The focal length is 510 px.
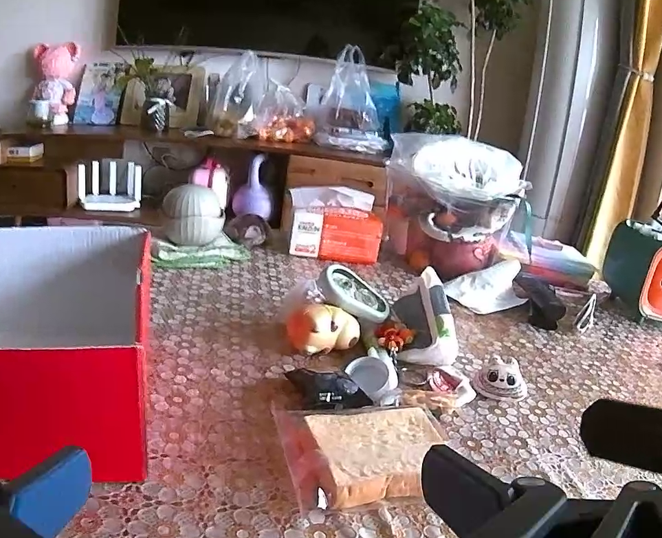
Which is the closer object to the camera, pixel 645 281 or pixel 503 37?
pixel 645 281

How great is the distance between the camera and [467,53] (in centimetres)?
182.9

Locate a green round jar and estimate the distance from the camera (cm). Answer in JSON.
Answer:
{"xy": [191, 213], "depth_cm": 66.7}

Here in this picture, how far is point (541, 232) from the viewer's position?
186.6 cm

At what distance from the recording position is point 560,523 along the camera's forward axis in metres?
0.081

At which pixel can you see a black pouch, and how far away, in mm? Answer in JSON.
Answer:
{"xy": [328, 388], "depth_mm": 393}

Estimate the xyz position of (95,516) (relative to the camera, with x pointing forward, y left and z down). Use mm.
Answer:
(263, 141, 149)

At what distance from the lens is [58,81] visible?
1854mm

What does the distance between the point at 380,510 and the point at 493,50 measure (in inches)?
76.15

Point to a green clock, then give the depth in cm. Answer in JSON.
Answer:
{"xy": [356, 295], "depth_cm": 51.7}

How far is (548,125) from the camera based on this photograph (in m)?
1.776

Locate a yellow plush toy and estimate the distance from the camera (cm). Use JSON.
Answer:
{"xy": [325, 330], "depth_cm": 46.9}

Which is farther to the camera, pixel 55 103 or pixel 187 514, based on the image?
pixel 55 103

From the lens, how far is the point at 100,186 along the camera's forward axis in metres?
1.924

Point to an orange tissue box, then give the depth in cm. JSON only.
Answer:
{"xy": [335, 233], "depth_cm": 73.5}

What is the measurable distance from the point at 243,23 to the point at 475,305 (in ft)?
5.355

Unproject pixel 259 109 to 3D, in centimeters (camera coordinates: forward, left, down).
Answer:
(182.4, 24.8, -59.0)

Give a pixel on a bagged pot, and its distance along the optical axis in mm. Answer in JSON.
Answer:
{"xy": [459, 213], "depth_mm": 745}

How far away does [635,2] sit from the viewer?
4.731 ft

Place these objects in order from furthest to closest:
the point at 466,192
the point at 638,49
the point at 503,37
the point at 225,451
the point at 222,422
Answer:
1. the point at 503,37
2. the point at 638,49
3. the point at 466,192
4. the point at 222,422
5. the point at 225,451

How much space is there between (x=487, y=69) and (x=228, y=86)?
99.2cm

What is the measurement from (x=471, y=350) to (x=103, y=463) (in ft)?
1.347

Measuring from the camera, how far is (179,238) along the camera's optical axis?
677mm
